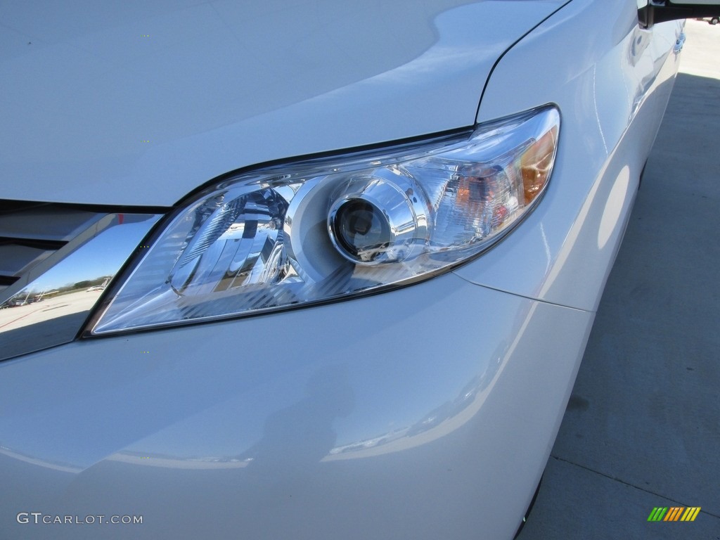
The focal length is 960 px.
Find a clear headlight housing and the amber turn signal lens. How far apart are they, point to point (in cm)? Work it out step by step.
Clear headlight housing: at (336, 226), depth ~ 116.5 cm
Amber turn signal lens: at (538, 164), depth ~ 119.6 cm
Offset in the image plane ~ 26.1 cm
Depth offset = 119.6 - 116.5 = 3.1 cm
Straight-line distance = sqrt(offset in the image plane**2 + depth offset**2) = sqrt(26.1**2 + 3.1**2) = 26.3 cm
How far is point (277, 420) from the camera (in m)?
1.051
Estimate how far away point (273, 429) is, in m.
1.050
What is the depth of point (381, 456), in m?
1.053
